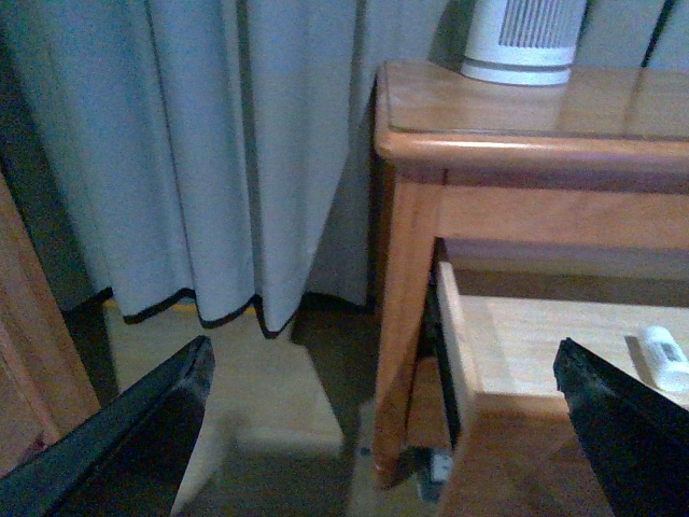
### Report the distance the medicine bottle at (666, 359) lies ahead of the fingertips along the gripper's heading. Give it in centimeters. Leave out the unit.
15

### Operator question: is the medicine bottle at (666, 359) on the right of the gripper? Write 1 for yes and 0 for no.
1

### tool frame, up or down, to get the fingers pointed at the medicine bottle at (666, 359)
down

